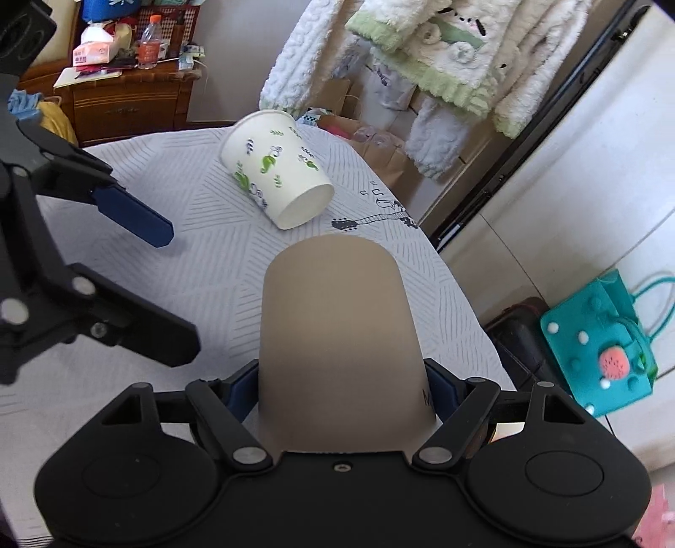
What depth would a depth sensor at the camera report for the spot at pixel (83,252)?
Approx. 16.1 centimeters.
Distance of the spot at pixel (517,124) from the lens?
Approx. 59.8 centimeters.
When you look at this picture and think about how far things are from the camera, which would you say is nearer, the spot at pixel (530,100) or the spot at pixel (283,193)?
The spot at pixel (283,193).
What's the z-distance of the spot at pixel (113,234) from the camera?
Approx. 17.8 centimeters.
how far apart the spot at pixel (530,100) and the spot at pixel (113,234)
Approx. 83.5 centimeters.
